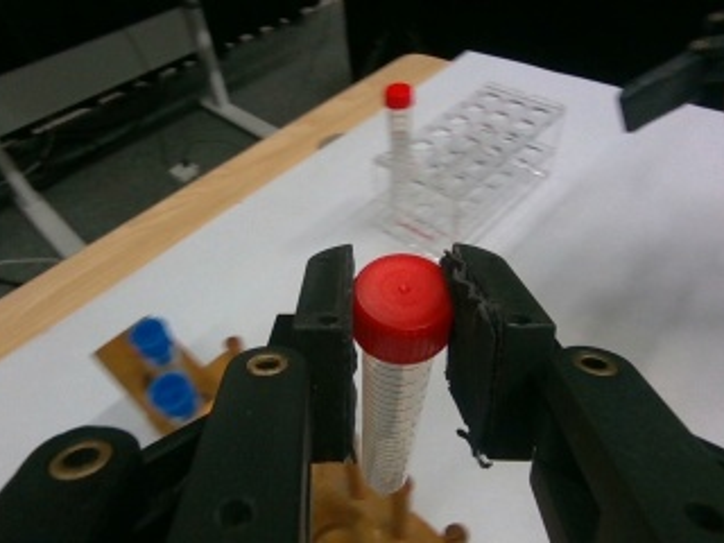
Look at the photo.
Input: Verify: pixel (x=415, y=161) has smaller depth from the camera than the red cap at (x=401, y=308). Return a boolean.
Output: False
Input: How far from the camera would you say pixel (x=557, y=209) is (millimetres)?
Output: 433
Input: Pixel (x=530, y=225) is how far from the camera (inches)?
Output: 16.6
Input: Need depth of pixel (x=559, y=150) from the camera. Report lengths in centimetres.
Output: 49.4
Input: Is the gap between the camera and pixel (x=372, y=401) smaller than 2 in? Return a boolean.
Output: False
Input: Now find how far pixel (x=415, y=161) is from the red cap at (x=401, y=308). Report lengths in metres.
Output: 0.314
